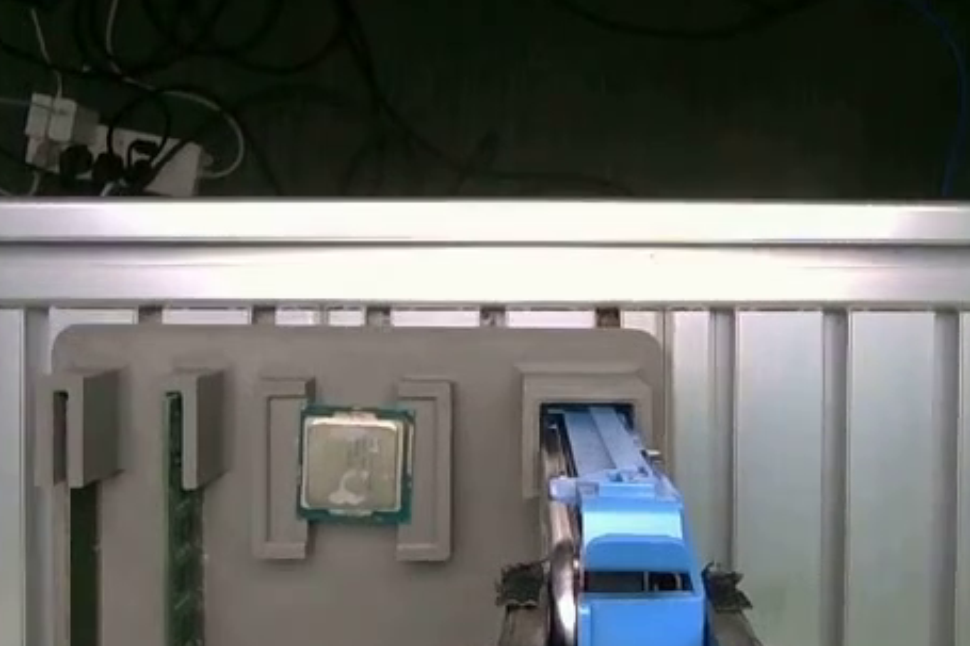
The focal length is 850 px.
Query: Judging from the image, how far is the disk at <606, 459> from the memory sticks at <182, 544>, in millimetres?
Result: I'd say 156mm.
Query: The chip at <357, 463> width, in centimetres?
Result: Approximately 3.6cm.
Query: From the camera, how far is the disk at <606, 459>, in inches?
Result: Close to 7.5in.
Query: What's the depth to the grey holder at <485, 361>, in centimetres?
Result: Maybe 28.3cm.
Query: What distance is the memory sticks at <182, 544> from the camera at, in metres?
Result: That's 0.266m.
